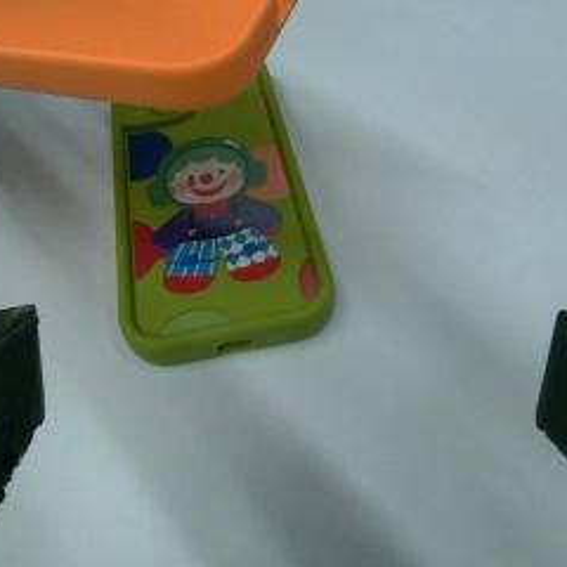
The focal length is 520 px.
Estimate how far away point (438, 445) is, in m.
0.15
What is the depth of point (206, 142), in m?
0.22
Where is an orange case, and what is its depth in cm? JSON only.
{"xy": [135, 67], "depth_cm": 11.5}
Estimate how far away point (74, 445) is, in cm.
17.0
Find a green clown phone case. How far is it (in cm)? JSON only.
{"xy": [223, 265], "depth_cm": 18.6}
